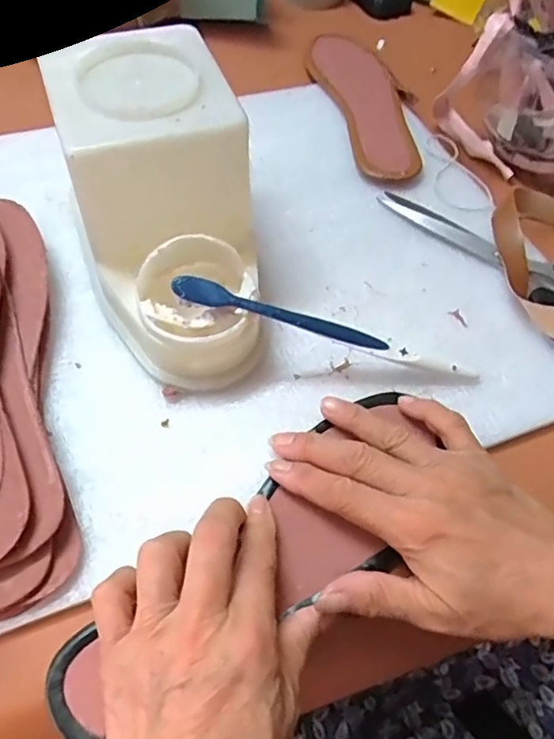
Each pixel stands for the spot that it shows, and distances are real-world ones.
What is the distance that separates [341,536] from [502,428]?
4.87 inches

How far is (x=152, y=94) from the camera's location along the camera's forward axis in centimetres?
30.6

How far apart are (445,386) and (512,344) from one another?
2.42 inches

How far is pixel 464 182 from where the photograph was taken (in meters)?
0.45

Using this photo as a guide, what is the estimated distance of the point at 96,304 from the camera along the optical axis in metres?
0.37

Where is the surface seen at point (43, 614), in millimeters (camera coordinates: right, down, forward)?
(-111, 116, 271)

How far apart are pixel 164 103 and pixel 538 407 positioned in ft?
0.92

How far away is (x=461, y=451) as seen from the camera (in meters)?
0.30

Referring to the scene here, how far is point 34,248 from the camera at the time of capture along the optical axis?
366 millimetres

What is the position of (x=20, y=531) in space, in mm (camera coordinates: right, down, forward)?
(-119, 75, 265)

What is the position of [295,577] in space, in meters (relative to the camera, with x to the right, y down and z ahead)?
(0.009, 0.104, 0.287)

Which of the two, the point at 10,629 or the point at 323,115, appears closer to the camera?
the point at 10,629

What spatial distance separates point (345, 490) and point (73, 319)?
0.664ft

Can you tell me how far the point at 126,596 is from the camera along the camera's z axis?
248 mm

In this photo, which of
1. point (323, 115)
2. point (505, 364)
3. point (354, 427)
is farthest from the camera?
point (323, 115)

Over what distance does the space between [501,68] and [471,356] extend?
23.3 centimetres

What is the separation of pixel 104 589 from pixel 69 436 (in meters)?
0.10

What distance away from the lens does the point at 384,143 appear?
463 mm

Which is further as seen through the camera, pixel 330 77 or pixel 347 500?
pixel 330 77

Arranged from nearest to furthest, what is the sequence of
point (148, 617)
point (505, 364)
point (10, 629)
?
point (148, 617), point (10, 629), point (505, 364)

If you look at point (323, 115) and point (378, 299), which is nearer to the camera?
point (378, 299)

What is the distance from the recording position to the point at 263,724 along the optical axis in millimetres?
217

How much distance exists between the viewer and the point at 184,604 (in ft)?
0.77
